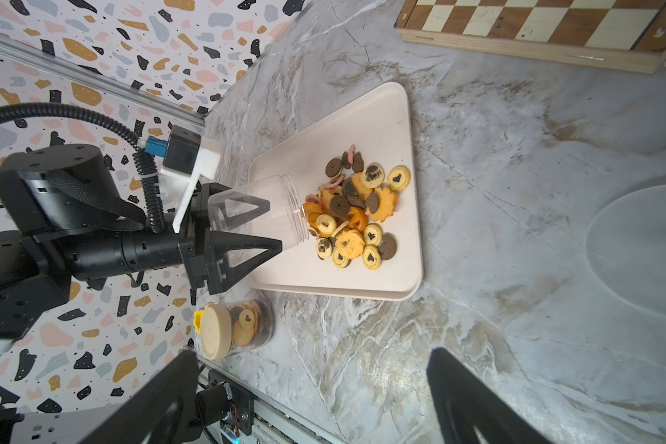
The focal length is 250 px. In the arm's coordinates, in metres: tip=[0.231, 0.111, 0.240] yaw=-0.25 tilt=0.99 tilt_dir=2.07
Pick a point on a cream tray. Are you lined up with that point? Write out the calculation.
Cream tray: at (378, 114)
Spot straight below the gripper: (476, 309)
Gap right in the picture ≈ -0.091 m
Gap up in the picture ≈ 0.237 m
Picture right, in the arm's axes = (cos(yaw), sin(yaw)) = (cos(-0.25), sin(-0.25)) = (0.969, -0.247)
Picture up, in the arm's axes = (-sin(yaw), cos(yaw)) = (0.247, 0.969)
Move = gap right × picture right + gap up × picture up = -0.091 × (0.969, -0.247) + 0.237 × (0.247, 0.969) = (-0.030, 0.252) m
Target = tip + move = (0.231, 0.111) + (-0.030, 0.252) = (0.201, 0.363) m
Distance to move = √((-0.030)² + 0.252²) = 0.254 m
Lined up (within 0.02 m)? 0.254 ≥ 0.02, so no
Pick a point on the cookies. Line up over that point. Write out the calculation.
Cookies: at (356, 215)
Spot straight below the gripper: (476, 309)
Gap right in the picture ≈ -0.126 m
Gap up in the picture ≈ 0.105 m
Picture right, in the arm's axes = (cos(yaw), sin(yaw)) = (cos(-0.25), sin(-0.25)) = (0.969, -0.247)
Picture up, in the arm's axes = (-sin(yaw), cos(yaw)) = (0.247, 0.969)
Move = gap right × picture right + gap up × picture up = -0.126 × (0.969, -0.247) + 0.105 × (0.247, 0.969) = (-0.096, 0.133) m
Target = tip + move = (0.231, 0.111) + (-0.096, 0.133) = (0.135, 0.244) m
Distance to move = √((-0.096)² + 0.133²) = 0.164 m
Already lined up (within 0.02 m)? 0.164 ≥ 0.02, so no
